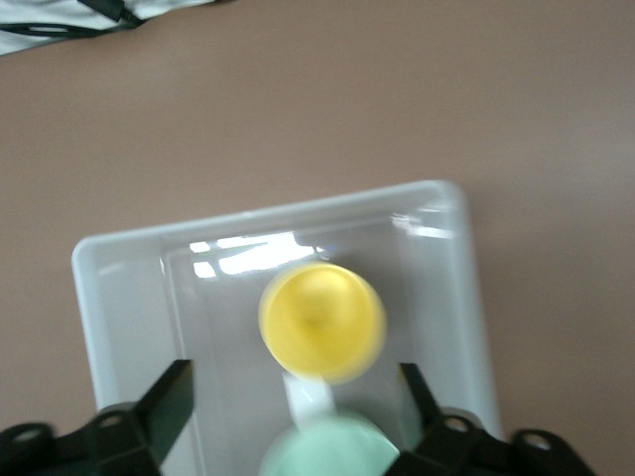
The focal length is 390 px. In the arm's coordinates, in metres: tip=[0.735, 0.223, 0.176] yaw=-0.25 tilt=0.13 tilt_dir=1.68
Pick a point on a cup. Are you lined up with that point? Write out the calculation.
Cup: pixel (322, 323)
Where the gripper would land: (315, 331)
Gap right in the picture ≈ 0.006 m
Gap up in the picture ≈ 0.006 m
Picture right, in the arm's axes = (cos(yaw), sin(yaw)) = (cos(-0.25), sin(-0.25)) = (0.969, -0.247)
Picture up, in the arm's axes = (-sin(yaw), cos(yaw)) = (0.247, 0.969)
Move = gap right * picture right + gap up * picture up = 0.006 * (0.969, -0.247) + 0.006 * (0.247, 0.969) = (0.007, 0.004) m
Goal = tip + move = (0.735, 0.223) + (0.007, 0.004) = (0.742, 0.227) m
Distance to move = sqrt(0.007^2 + 0.004^2) = 0.008 m
Lined up (within 0.02 m)? 0.008 < 0.02, so yes
